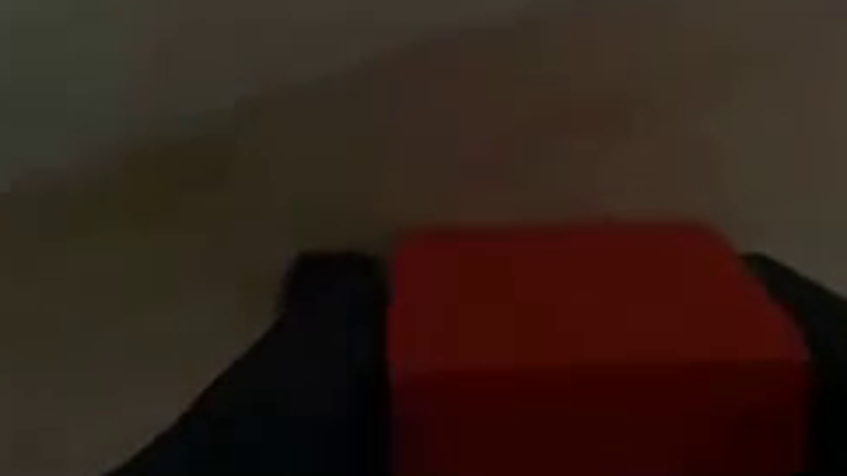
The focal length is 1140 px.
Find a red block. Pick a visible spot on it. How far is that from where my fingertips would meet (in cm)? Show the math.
Where the fingertips would meet: at (572, 304), depth ≈ 11.0 cm
Red block: at (589, 446), depth ≈ 7.9 cm
Ahead = object depth - fingertip depth = 7.9 - 11.0 = -3.1 cm
Right of the fingertips ≈ -0.2 cm
Down from the fingertips ≈ 0.5 cm
Total distance = sqrt(ahead^2 + right^2 + down^2) = sqrt((-3.1)^2 + (-0.2)^2 + 0.5^2) = 3.1 cm
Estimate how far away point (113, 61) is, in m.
0.10
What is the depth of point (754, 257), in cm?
10.3
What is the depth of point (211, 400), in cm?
7.2
